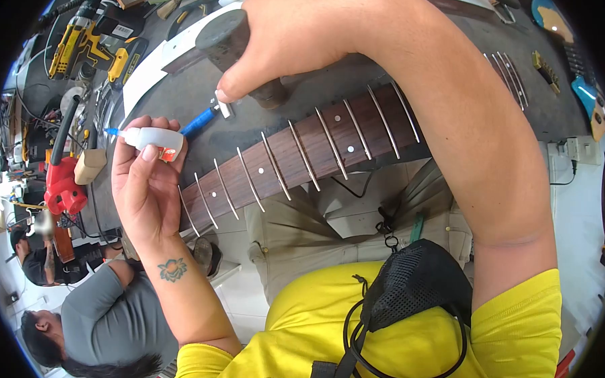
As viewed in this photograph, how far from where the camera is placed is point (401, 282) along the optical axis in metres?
0.19

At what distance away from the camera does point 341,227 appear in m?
0.96

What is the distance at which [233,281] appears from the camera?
1.10 metres

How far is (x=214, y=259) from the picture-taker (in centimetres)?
109.1

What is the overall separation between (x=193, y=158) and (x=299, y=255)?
0.29m

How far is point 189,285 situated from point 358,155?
0.871 feet

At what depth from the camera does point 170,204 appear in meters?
0.21

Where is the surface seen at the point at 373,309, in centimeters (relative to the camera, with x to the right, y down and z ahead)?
(7.7, 12.7, 18.4)

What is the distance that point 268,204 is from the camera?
1.497 feet

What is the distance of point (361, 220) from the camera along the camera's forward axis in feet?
3.10

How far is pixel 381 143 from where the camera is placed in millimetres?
165

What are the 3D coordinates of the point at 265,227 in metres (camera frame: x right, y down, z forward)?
(-0.082, 0.084, 0.446)

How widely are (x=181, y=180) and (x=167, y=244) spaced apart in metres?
0.09

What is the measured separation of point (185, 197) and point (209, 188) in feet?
0.14

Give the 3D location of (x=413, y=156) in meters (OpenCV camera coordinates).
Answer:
(0.103, -0.032, 0.172)

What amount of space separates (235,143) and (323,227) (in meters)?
0.31

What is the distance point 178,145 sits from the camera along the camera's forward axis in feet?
0.58
